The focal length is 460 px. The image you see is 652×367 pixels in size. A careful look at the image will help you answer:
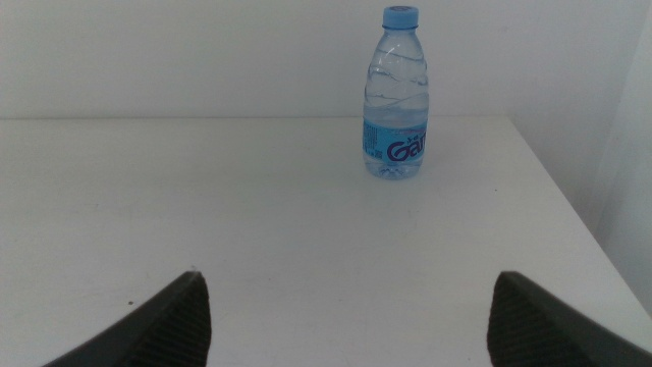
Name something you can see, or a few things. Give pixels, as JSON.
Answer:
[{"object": "water bottle", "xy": [395, 97]}]

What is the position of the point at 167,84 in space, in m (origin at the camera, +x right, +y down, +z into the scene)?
(-0.200, -0.134, 0.608)

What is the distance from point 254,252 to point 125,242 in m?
0.114

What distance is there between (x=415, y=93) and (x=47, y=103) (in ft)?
1.634

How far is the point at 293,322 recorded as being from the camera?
0.318 m

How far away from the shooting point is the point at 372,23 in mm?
560

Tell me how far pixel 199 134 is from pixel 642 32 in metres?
0.555

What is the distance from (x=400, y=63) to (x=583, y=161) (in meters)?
0.376

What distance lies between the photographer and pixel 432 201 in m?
0.445

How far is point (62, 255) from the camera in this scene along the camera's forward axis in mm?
384

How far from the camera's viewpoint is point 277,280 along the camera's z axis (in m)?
0.354

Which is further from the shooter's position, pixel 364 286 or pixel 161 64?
pixel 161 64

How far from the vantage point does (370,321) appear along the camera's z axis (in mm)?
318

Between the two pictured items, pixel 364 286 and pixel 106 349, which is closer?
pixel 106 349

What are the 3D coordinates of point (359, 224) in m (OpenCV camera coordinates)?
(0.036, 0.035, 0.416)

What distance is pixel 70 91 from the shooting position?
617mm

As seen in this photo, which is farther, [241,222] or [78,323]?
[241,222]

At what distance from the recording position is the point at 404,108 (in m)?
0.441
